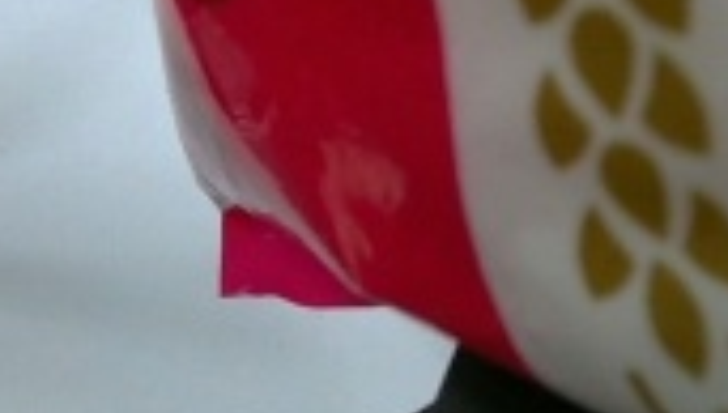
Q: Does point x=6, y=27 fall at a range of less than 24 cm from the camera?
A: no
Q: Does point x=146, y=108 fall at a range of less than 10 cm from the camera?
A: no
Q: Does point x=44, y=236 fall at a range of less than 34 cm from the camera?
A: yes
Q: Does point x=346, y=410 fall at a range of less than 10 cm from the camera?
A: no
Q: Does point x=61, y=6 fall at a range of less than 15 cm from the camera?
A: no
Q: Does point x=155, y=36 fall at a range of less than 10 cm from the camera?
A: no
